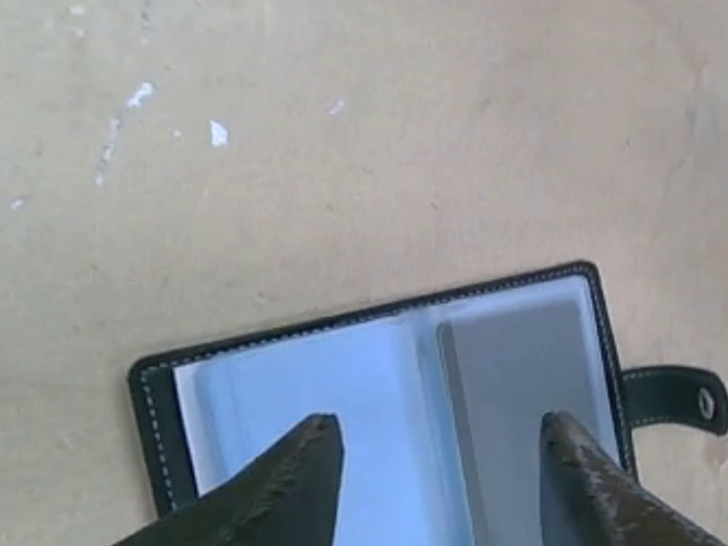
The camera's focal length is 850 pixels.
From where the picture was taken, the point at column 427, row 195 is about 27 centimeters away.
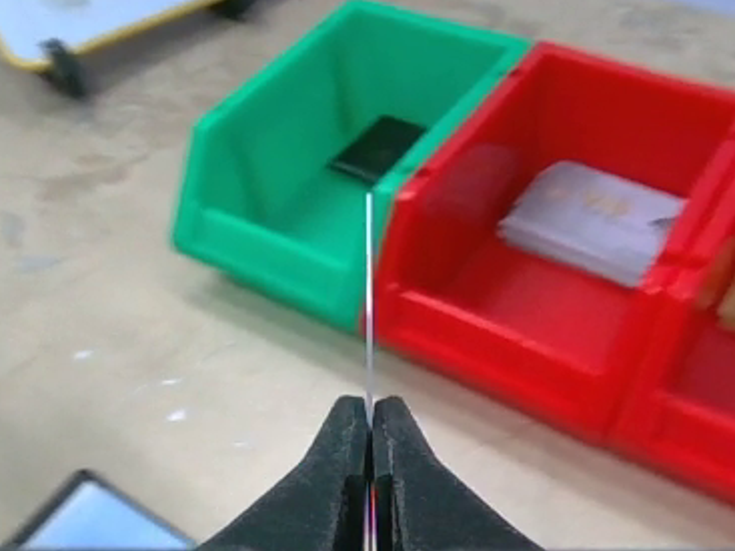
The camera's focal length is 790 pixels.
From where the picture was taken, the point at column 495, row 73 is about 41 centimeters away.
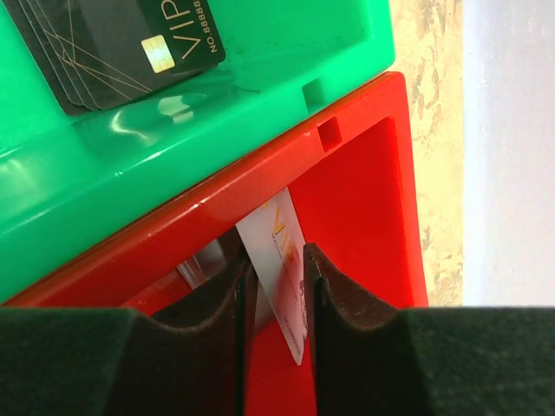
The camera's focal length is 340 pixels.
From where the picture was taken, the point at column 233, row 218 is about 7 centimeters away.
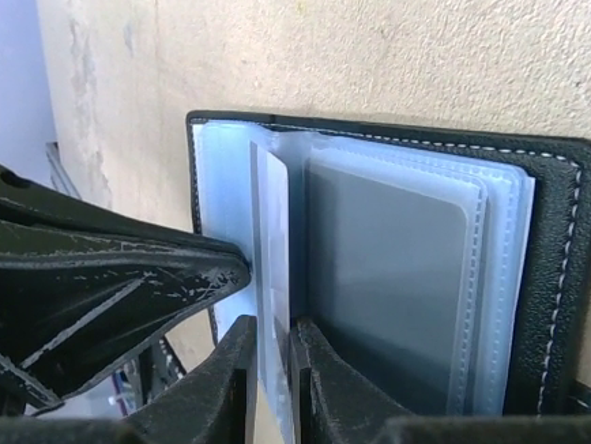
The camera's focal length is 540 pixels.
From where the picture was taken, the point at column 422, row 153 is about 12 centimeters away.
